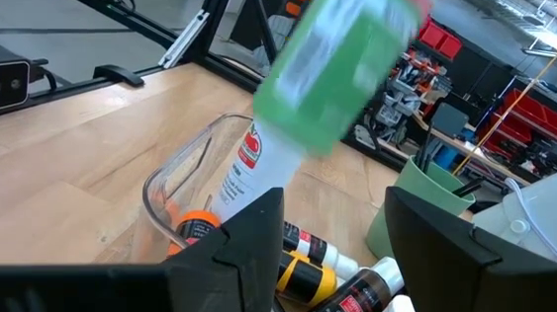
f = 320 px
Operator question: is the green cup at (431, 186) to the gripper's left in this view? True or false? false
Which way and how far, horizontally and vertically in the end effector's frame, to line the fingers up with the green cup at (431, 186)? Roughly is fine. 0.13 m right / 0.11 m down
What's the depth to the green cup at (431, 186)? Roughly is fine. 0.34 m
